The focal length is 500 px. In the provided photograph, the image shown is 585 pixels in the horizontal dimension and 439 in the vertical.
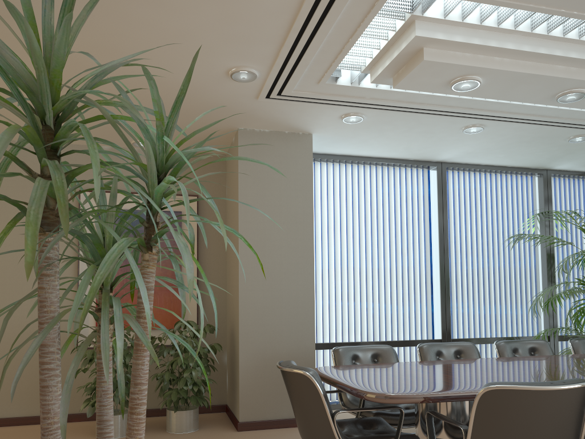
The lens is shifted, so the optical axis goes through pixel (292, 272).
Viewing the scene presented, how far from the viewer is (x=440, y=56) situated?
3.39 meters

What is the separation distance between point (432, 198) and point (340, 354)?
3.06m

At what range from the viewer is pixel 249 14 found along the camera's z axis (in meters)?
3.13

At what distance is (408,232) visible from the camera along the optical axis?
639 centimetres

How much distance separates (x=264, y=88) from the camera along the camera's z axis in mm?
4172

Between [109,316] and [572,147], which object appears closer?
[109,316]

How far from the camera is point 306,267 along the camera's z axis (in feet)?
17.2

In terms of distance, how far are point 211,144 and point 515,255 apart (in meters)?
4.28

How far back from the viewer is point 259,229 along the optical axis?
5.13m

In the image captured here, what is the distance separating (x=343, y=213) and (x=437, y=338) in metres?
2.00

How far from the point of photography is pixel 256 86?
417cm

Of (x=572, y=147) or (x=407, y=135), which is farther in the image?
(x=572, y=147)

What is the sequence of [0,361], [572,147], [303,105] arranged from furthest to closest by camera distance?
[572,147] > [0,361] > [303,105]

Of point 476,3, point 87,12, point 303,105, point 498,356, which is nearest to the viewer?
point 87,12

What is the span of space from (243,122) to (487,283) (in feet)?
12.6

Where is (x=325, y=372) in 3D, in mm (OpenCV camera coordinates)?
(240, 713, 3620)

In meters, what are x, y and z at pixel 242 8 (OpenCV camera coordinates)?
(-0.30, -1.61, 3.07)

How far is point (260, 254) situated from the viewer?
5119mm

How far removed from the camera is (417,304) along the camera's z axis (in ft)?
20.9

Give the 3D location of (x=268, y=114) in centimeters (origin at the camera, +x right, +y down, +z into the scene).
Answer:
(-22, -151, 477)

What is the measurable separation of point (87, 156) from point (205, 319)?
225 cm

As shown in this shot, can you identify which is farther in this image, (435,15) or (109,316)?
(435,15)

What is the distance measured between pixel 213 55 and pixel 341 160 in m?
2.77
